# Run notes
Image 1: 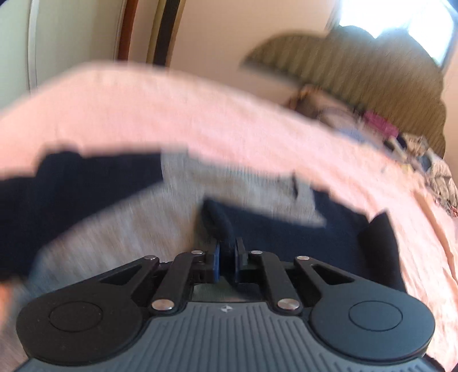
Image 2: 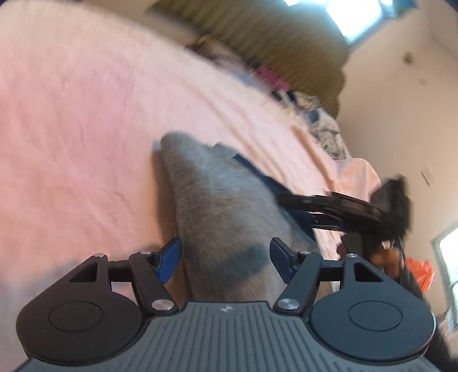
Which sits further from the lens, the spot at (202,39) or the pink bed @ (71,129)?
the spot at (202,39)
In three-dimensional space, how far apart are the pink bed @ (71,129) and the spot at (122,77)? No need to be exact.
5 inches
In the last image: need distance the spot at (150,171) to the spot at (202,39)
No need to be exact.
48 inches
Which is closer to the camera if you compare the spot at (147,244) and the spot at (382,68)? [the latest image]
the spot at (147,244)
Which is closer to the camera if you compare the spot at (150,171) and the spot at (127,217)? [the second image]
the spot at (127,217)
